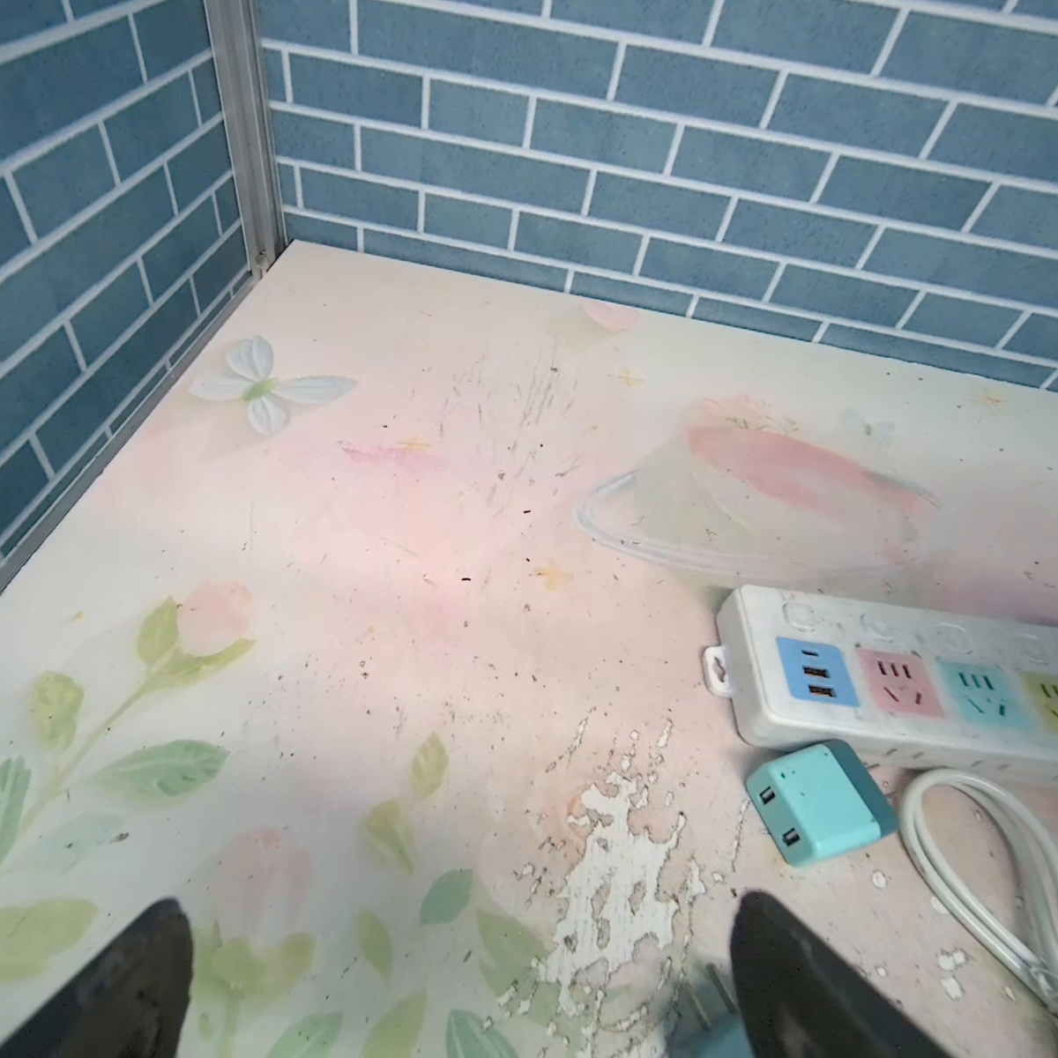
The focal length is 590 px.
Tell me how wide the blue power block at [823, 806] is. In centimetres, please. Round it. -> Something like 5 centimetres.
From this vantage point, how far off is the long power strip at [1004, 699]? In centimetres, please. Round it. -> Around 29 centimetres.
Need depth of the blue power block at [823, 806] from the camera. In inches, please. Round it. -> Roughly 10 inches.
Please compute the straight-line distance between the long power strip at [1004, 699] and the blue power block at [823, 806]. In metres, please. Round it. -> Somewhere around 0.12 metres.
